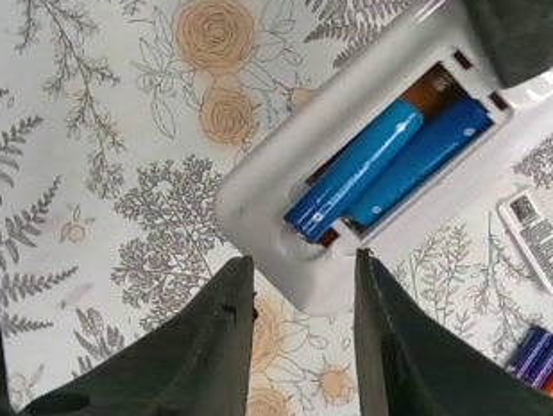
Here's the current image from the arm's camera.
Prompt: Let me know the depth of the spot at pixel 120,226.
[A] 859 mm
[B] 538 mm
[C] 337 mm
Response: C

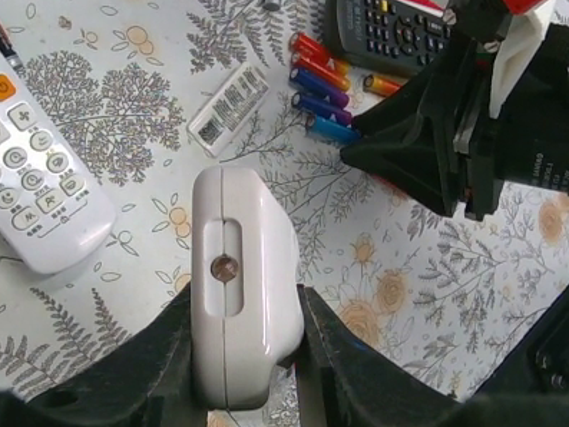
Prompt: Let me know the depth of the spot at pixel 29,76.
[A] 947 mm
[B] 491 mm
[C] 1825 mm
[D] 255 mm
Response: D

